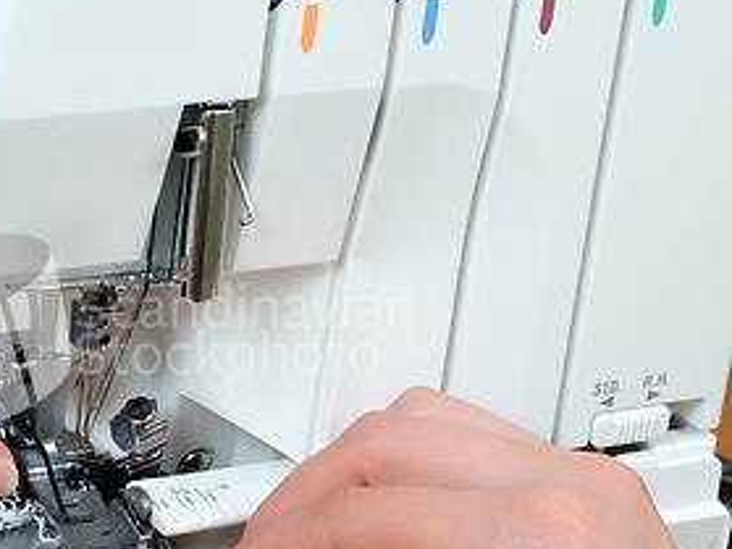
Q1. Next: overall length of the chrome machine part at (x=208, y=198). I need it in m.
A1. 0.046 meters

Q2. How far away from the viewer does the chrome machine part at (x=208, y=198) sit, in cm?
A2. 82.2 centimeters

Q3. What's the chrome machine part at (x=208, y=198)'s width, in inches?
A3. 0.3 inches

